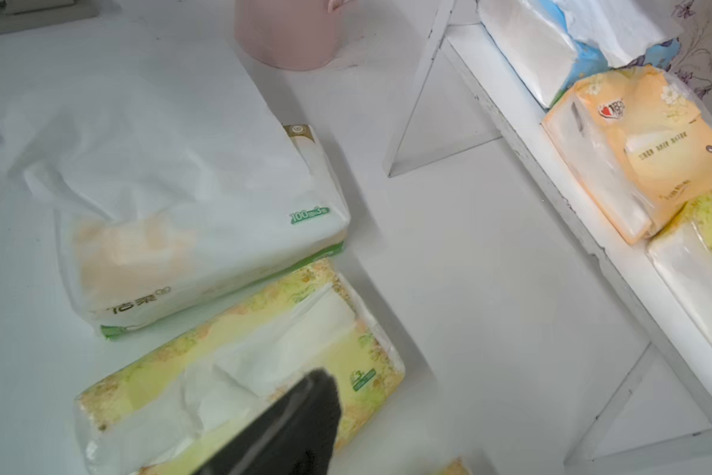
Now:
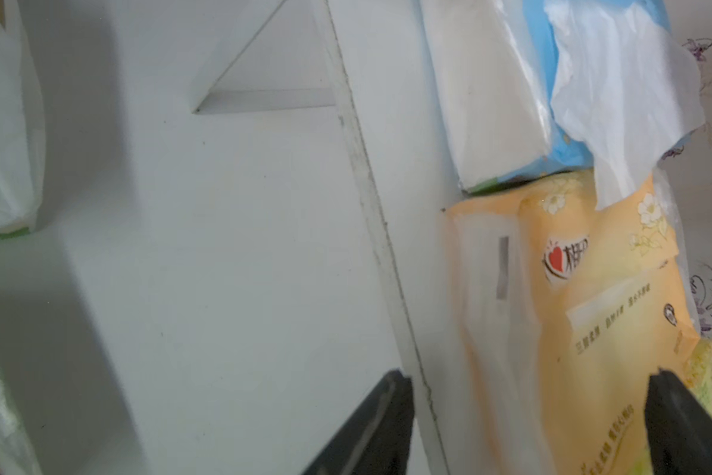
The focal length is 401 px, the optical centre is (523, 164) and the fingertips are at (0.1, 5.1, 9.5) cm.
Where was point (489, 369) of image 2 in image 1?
[591, 177]
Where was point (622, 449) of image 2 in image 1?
[687, 194]
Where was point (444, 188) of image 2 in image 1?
[536, 113]
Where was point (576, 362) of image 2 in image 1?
[641, 162]
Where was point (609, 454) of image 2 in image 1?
[676, 192]
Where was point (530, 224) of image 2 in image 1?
[584, 96]
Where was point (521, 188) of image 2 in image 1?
[572, 86]
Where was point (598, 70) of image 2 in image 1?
[589, 14]
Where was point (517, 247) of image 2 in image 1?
[580, 103]
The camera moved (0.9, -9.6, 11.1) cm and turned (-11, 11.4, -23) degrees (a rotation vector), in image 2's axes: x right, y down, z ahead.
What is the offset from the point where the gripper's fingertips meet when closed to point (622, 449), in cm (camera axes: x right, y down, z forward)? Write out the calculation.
In image 1: (687, 194)
Lens distortion: small
With the camera's turn undone = (687, 194) rotated by (11, -11.4, 23) degrees = (593, 162)
Parallax in y = 162 - 449 = -287 px
Pixels from centre = 162 - 164 = -2 px
Depth = (focal length × move down - pixels from centre × move ahead) / parallax = (401 × (-9.6) - (-2) × 11.1) / (-287) = (-3849.6 - (-22.2)) / (-287) = -3827.4 / (-287) = 13.3 cm
Right of the camera ≈ 3.3 cm
Down from the camera ≈ 8.8 cm
Offset = (right, down, depth) - fingertips = (3.3, 8.8, 13.3) - (0.1, 5.1, 9.5) = (3.2, 3.7, 3.8) cm
Between the fingers? no
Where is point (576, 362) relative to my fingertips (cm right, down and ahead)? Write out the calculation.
In image 1: (641, 162)
Lens distortion: small
With the camera's turn undone = (641, 162) rotated by (11, -11.4, 23) degrees = (567, 117)
Parallax in y = 117 - 362 = -245 px
Pixels from centre = 117 - 164 = -47 px
Depth = (focal length × move down - pixels from centre × move ahead) / parallax = (401 × (-9.6) - (-47) × 11.1) / (-245) = (-3849.6 - (-521.7)) / (-245) = -3327.9 / (-245) = 13.6 cm
Right of the camera ≈ 1.8 cm
Down from the camera ≈ 6.3 cm
Offset = (right, down, depth) - fingertips = (1.8, 6.3, 13.6) - (0.1, 5.1, 9.5) = (1.7, 1.2, 4.1) cm
Between the fingers? no
